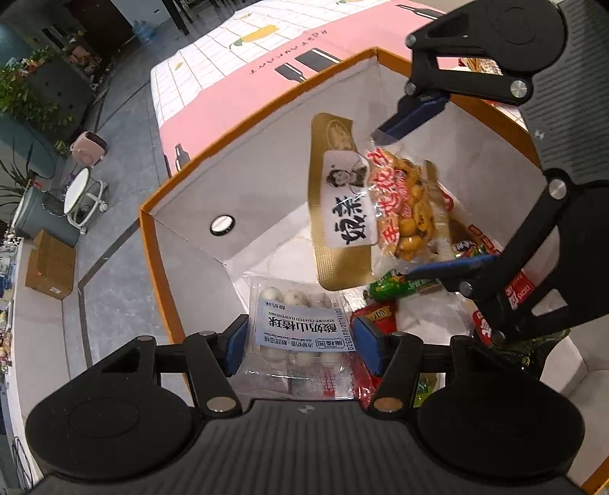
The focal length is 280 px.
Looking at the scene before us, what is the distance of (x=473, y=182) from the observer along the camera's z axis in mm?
182

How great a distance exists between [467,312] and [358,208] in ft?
0.387

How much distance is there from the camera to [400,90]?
180 millimetres

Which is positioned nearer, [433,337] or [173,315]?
[173,315]

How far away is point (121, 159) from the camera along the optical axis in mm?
1301

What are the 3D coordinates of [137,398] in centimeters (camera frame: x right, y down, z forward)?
(-4.1, 3.5, 5.4)

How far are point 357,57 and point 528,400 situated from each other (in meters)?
0.215

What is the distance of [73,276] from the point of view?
3.497 ft

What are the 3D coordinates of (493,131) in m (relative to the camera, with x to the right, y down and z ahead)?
(0.109, -0.071, 0.127)

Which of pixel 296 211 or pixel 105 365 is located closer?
pixel 105 365

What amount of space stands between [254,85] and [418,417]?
46.8 centimetres

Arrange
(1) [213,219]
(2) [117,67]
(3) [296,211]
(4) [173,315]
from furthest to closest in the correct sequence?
(2) [117,67] → (3) [296,211] → (1) [213,219] → (4) [173,315]

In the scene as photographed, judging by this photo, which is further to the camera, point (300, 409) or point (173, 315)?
point (173, 315)

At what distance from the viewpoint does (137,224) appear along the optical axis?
3.285 ft

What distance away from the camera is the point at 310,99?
0.179m

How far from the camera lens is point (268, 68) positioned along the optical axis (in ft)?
1.312

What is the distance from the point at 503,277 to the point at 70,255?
1.627 metres

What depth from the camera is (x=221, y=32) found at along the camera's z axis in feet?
1.921

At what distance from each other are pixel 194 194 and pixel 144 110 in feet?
6.056

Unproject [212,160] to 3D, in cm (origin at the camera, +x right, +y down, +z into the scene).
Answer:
(-6.4, -6.4, 17.9)

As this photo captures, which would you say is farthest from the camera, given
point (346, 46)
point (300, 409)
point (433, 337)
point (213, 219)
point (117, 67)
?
point (117, 67)

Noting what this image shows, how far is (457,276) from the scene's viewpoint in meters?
0.121

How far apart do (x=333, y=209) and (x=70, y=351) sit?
4.616 feet
